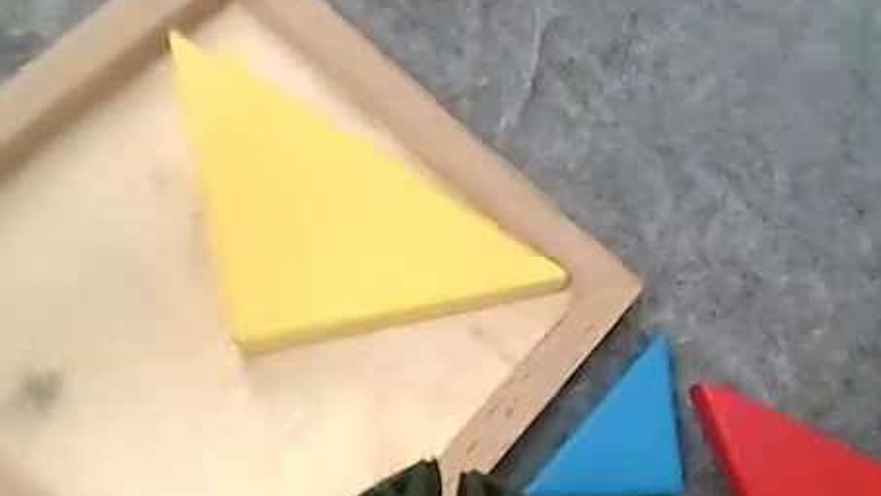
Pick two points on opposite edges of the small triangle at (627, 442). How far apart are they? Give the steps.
Physical size ≈ 2.4 cm
Edges: (592, 413), (682, 490)
Size in pixels = √((682 - 592)² + (490 - 413)²) = 118 px
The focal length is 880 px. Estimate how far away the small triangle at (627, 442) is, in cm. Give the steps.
Depth = focal length × physical size / size in pixels = 880 × 2.4 / 118 = 17.9 cm
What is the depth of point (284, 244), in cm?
18.3
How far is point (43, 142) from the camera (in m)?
0.182
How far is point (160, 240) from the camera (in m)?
0.182
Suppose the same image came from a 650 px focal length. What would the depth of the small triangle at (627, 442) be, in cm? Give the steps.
Depth = focal length × physical size / size in pixels = 650 × 2.4 / 118 = 13.2 cm
